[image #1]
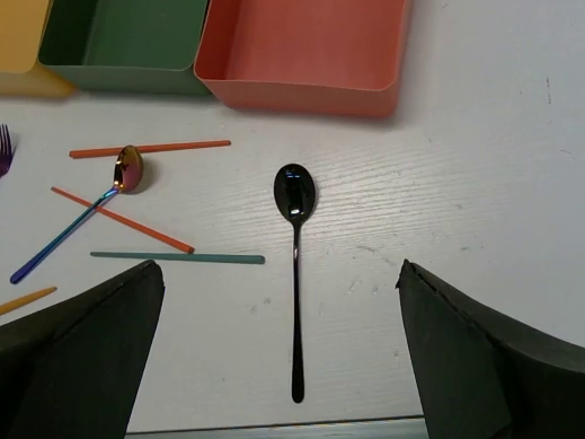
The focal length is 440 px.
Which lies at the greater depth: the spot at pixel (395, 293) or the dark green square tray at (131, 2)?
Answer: The dark green square tray at (131, 2)
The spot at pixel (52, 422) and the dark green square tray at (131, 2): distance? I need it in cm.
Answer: 53 cm
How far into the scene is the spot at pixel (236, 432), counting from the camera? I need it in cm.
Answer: 39 cm
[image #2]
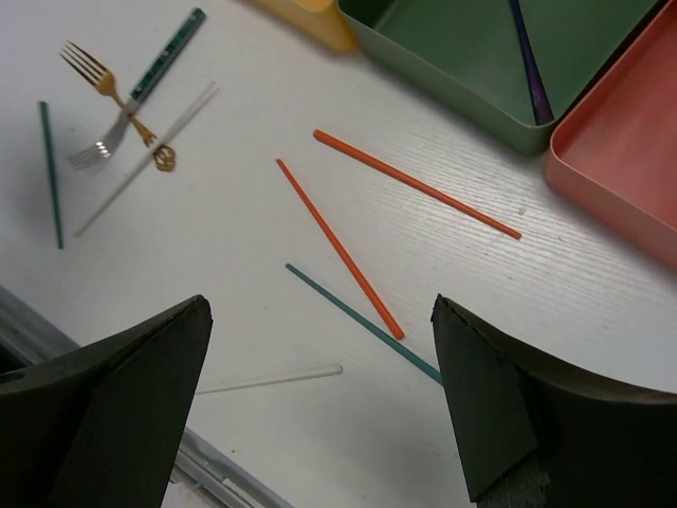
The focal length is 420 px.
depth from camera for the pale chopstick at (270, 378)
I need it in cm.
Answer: 35 cm
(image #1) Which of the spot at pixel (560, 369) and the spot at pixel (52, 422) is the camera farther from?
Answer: The spot at pixel (52, 422)
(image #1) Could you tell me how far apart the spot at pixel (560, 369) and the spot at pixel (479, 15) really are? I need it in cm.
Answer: 43 cm
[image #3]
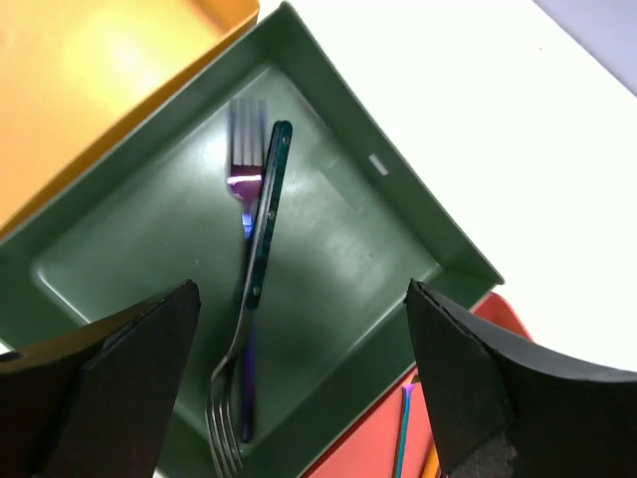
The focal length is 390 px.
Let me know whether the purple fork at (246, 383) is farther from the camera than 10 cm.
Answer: Yes
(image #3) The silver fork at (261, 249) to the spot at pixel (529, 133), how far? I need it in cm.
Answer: 21 cm
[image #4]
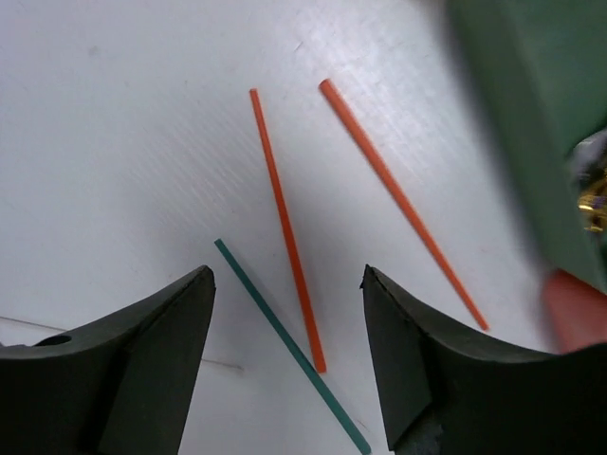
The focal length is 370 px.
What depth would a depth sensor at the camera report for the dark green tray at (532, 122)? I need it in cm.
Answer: 17 cm
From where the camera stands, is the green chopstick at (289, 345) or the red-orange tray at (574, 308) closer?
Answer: The red-orange tray
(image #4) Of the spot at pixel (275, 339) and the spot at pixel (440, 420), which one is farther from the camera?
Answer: The spot at pixel (275, 339)
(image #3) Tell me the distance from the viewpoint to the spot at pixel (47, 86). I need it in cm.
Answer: 21 cm
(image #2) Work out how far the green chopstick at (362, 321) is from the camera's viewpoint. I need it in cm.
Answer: 33 cm
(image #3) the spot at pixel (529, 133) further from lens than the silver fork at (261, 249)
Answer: Yes
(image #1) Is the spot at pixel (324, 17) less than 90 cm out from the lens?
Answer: Yes
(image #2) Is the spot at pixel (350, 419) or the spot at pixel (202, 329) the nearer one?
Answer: The spot at pixel (202, 329)
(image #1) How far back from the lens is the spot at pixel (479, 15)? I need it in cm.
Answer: 41 cm
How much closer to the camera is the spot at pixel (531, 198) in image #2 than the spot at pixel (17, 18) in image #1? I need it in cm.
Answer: 25 cm
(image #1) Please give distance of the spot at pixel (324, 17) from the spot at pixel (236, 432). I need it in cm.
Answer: 41 cm
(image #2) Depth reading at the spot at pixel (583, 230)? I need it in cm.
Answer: 28 cm
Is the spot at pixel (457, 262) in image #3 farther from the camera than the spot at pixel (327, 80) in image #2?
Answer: No
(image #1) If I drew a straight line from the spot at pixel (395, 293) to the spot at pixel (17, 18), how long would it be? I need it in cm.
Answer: 56 cm
